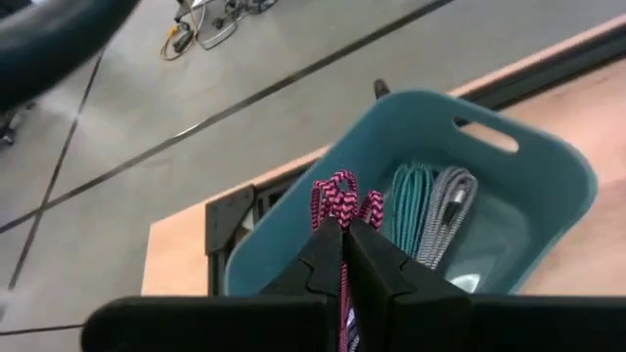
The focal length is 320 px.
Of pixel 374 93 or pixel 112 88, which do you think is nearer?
pixel 374 93

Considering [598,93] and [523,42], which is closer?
[598,93]

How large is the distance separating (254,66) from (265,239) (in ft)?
7.170

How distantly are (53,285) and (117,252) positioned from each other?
0.535 metres

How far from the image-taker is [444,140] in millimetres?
241

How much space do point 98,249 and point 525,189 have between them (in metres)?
2.281

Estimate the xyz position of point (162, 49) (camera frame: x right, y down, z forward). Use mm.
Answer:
(-1485, -1269, 3067)

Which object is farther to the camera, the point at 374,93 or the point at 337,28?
the point at 337,28

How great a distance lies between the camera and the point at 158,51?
3073 millimetres

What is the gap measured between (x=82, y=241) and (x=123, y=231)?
38.4 centimetres

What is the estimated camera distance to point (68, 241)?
82.52 inches

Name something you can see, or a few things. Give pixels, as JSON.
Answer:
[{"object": "teal cable", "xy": [406, 199]}, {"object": "pink-and-black braided cable", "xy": [340, 191]}, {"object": "grey cable", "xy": [452, 204]}]

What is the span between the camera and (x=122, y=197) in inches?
82.18

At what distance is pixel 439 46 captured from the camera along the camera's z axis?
1570mm

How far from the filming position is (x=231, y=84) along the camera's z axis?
87.28 inches

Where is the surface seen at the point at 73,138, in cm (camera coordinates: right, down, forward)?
(-223.0, -38.0, 289.9)

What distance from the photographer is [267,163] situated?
1.659 metres

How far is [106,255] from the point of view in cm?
185.1
